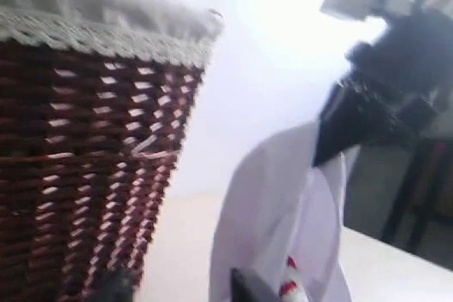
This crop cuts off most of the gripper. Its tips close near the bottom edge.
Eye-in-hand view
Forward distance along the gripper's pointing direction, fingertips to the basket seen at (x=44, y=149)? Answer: Something like 9.8in.
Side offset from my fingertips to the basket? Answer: 4.6in left.
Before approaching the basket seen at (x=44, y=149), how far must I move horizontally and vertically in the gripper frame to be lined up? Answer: You'd move 4.6in left and 1.0in down.
